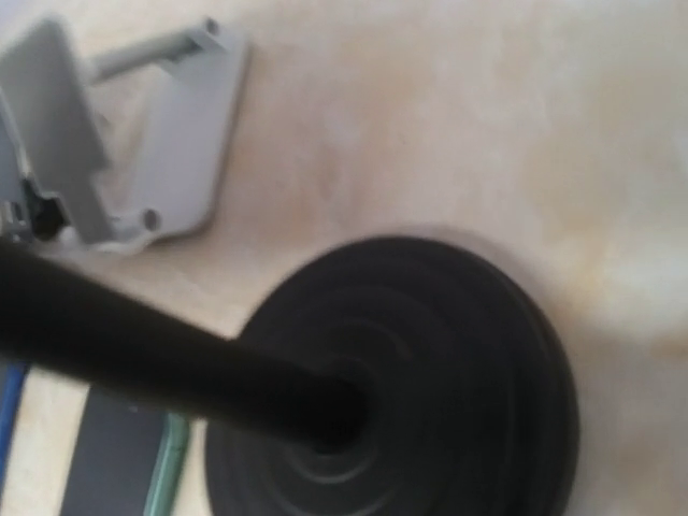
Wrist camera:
From this vantage point, how far off is point (467, 89)?
0.178 m.
which is deeper point (34, 36) or point (561, 241)
Point (34, 36).
Find the depth of point (662, 234).
0.128 m.
